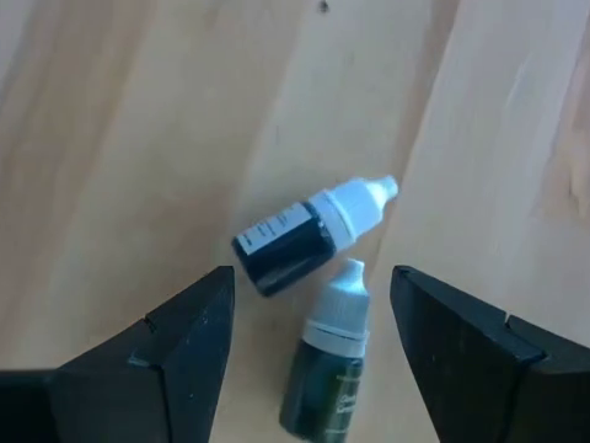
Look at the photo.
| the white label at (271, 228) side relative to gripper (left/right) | Left |
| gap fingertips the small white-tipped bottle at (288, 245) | 0.7 in |
